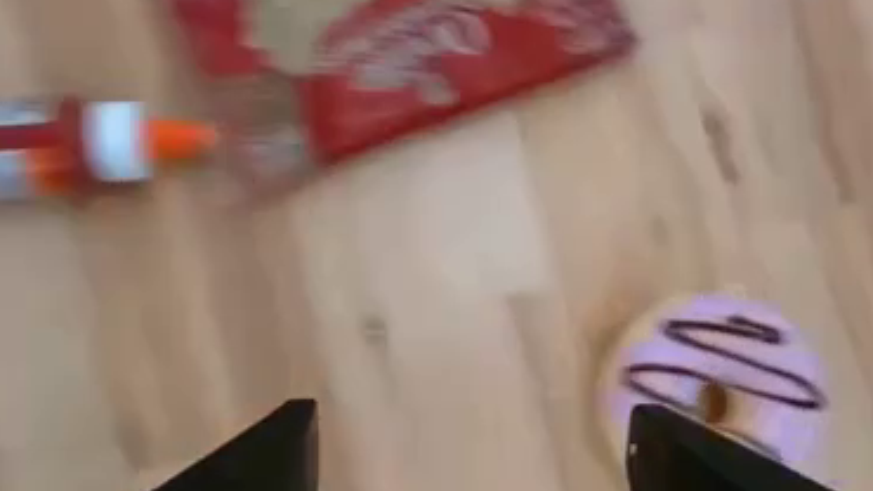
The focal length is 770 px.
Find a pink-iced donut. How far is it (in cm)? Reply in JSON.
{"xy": [725, 369], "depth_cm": 28.8}
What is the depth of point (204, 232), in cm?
29.0
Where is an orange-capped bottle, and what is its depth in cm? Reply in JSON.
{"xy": [15, 152], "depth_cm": 25.3}
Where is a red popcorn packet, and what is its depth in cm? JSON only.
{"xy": [392, 8], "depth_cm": 28.5}
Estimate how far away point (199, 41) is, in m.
0.28
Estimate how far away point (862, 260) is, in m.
0.31
